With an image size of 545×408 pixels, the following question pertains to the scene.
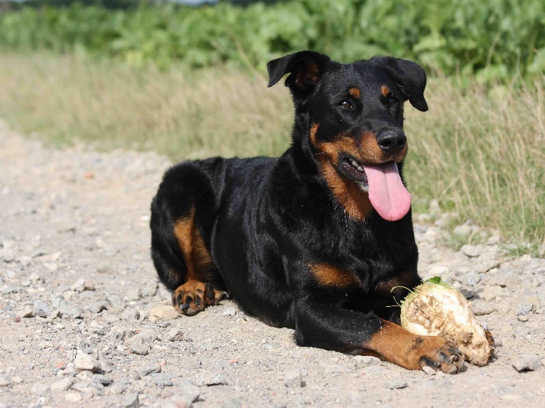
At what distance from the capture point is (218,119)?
1059 cm

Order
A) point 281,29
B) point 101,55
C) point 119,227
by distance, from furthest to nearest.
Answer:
point 101,55
point 281,29
point 119,227

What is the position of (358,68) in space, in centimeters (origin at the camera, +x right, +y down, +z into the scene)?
(56, -89, 470)

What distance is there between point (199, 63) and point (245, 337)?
1012cm

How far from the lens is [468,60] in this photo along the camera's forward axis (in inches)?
339

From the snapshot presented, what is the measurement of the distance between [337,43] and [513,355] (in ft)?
23.5

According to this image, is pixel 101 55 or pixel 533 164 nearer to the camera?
pixel 533 164

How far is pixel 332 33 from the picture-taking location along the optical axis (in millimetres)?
10502

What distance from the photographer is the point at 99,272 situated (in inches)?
244

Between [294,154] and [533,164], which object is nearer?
[294,154]

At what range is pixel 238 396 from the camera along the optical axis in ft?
11.8

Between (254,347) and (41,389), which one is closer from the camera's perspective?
(41,389)

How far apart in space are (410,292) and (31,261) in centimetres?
354

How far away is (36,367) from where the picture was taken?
394 centimetres

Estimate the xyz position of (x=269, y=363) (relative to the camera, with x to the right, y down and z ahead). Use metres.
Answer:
(-0.02, 0.91, 4.13)

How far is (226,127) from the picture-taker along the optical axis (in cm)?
1015

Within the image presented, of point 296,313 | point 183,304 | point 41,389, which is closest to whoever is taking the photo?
point 41,389

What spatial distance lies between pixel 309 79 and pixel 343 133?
652 mm

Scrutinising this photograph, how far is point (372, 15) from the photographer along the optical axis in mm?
9985

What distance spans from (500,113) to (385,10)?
11.5 feet

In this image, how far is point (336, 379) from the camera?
383 centimetres

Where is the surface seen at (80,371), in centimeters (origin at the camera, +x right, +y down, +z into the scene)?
(-102, 89, 384)

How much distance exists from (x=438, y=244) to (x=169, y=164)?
4.91m
